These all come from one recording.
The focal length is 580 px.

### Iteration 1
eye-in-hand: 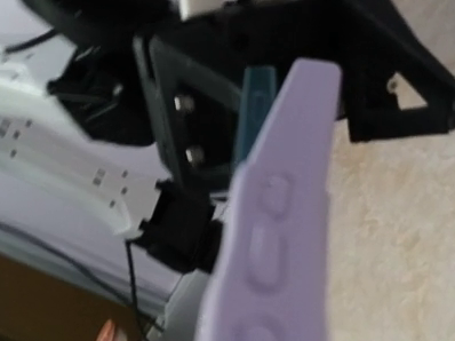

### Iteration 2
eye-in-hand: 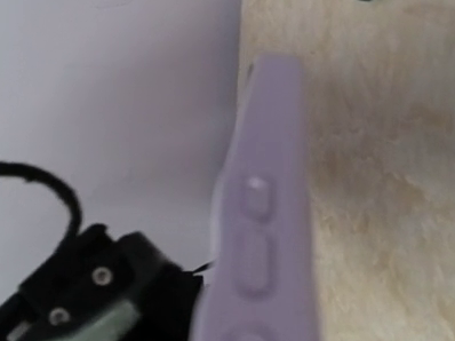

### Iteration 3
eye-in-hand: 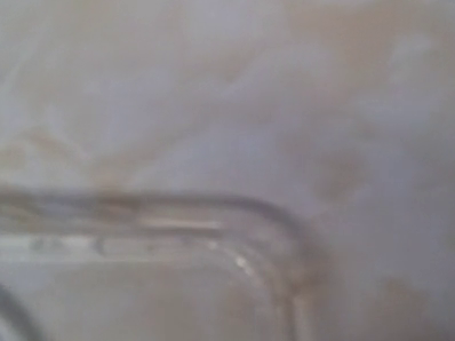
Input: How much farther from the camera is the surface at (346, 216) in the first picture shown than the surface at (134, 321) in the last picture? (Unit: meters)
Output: 0.419 metres
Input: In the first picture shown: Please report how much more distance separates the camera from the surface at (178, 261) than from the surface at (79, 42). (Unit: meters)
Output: 0.317 metres
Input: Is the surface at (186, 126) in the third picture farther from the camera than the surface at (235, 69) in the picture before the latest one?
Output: no
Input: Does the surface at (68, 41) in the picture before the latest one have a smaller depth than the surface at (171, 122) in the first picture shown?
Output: no
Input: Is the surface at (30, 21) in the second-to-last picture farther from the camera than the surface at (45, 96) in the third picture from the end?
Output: yes
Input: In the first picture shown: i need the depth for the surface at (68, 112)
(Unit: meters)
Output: 0.365 metres
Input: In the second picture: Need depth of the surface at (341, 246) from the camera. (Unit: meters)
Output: 0.464 metres
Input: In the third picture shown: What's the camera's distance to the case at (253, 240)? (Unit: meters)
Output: 0.109 metres
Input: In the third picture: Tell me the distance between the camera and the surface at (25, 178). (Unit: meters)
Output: 0.123 metres
